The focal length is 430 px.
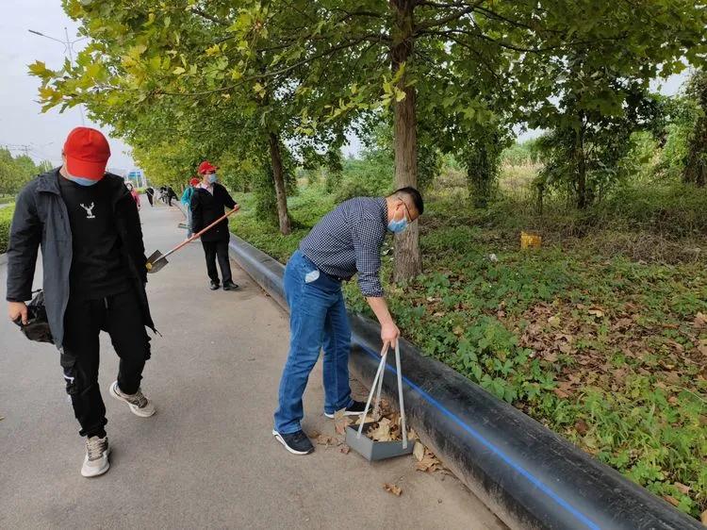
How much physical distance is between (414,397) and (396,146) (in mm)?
3251

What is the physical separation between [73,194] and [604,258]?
5932 millimetres

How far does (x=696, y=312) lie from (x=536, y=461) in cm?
300

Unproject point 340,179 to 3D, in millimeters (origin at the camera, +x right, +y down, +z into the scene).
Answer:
(-552, -3699, 18828)

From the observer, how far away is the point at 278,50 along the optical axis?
469 cm

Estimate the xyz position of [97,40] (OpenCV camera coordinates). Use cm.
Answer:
(-301, -264, 511)

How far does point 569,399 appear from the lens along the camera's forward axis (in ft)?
9.73

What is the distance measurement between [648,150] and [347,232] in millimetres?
12339

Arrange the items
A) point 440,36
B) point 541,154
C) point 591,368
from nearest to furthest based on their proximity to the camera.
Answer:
point 591,368
point 440,36
point 541,154

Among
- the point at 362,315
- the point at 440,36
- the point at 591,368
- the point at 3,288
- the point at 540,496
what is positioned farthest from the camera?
the point at 3,288

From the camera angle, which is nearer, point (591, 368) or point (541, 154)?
point (591, 368)

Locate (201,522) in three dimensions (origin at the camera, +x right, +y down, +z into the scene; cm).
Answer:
(-84, 141, 238)

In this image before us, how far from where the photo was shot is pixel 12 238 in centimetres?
249

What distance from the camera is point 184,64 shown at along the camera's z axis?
3559mm

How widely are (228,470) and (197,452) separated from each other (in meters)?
0.33

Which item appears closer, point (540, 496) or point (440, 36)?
point (540, 496)

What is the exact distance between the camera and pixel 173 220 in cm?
2098

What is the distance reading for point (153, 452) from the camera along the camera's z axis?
117 inches

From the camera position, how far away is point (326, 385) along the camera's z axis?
326 cm

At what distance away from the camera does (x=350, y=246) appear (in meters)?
2.71

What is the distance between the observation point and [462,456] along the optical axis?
8.13 ft

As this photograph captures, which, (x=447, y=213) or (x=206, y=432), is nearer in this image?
(x=206, y=432)

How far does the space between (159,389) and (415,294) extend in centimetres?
286
